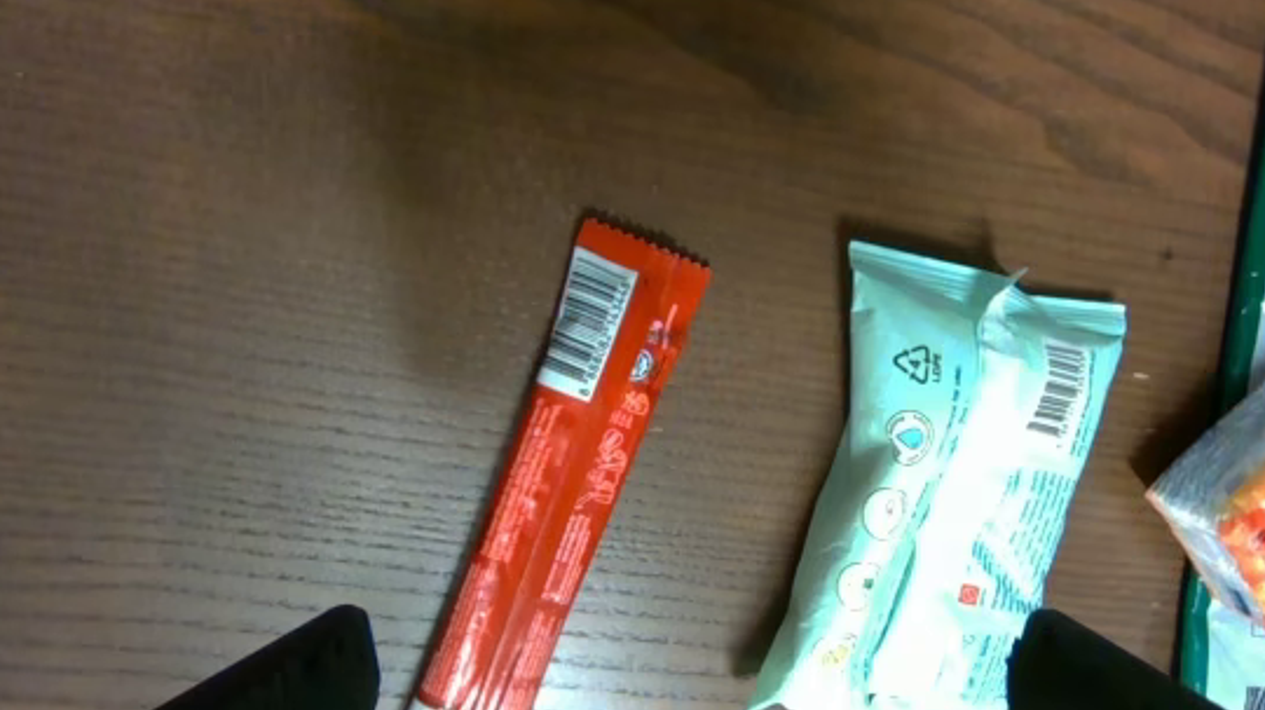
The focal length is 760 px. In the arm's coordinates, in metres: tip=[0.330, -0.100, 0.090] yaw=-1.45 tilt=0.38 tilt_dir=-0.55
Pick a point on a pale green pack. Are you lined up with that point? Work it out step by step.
Pale green pack: at (987, 362)
Where the gripper would land: (590, 463)
Error right in the picture ≈ 0.094 m
Error up in the picture ≈ 0.025 m
Picture right, in the arm's axes = (cos(yaw), sin(yaw)) = (cos(-1.45), sin(-1.45)) = (0.121, -0.993)
Picture up, in the arm's axes = (-sin(yaw), cos(yaw)) = (0.993, 0.121)
Move = error right × picture right + error up × picture up = 0.094 × (0.121, -0.993) + 0.025 × (0.993, 0.121) = (0.036, -0.090) m
Target = tip + move = (0.330, -0.100) + (0.036, -0.090) = (0.366, -0.190) m
Distance to move = √(0.036² + (-0.090)²) = 0.097 m
Lined up (within 0.02 m)? 0.097 ≥ 0.02, so no
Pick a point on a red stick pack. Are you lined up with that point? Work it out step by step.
Red stick pack: at (631, 291)
Where the gripper would land: (590, 463)
Error right in the picture ≈ 0.010 m
Error up in the picture ≈ 0.041 m
Picture right, in the arm's axes = (cos(yaw), sin(yaw)) = (cos(-1.45), sin(-1.45)) = (0.121, -0.993)
Picture up, in the arm's axes = (-sin(yaw), cos(yaw)) = (0.993, 0.121)
Move = error right × picture right + error up × picture up = 0.010 × (0.121, -0.993) + 0.041 × (0.993, 0.121) = (0.042, -0.005) m
Target = tip + move = (0.330, -0.100) + (0.042, -0.005) = (0.372, -0.105) m
Distance to move = √(0.042² + (-0.005)²) = 0.042 m
Lined up (within 0.02 m)? 0.042 ≥ 0.02, so no
